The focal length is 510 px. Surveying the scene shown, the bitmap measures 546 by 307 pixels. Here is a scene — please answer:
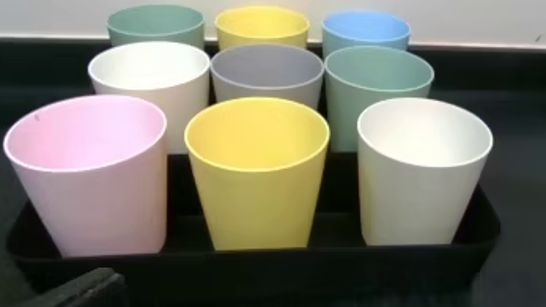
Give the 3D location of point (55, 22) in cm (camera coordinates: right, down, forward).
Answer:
(-19.4, -11.8, 49.1)

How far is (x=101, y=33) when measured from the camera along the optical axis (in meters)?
0.497

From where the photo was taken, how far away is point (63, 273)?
10.69 inches

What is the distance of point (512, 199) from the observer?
36.1cm

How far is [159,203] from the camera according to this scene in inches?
11.61

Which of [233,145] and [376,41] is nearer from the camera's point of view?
[233,145]

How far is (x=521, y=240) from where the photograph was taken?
0.324 metres

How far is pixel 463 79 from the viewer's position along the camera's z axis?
0.502 metres

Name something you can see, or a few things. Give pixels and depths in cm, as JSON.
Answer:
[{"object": "black tray", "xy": [244, 276], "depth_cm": 27.4}]

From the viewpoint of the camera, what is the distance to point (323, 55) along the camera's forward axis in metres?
0.429

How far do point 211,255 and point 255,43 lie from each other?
0.569ft

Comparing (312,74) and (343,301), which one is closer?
(343,301)

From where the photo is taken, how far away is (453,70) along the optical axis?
49.7 centimetres

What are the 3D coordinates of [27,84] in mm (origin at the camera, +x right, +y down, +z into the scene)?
(-226, -65, 511)

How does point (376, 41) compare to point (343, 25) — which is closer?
point (376, 41)

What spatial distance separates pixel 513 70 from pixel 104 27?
0.401 meters

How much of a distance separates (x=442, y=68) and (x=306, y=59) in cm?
19.5

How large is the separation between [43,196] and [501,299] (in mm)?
251
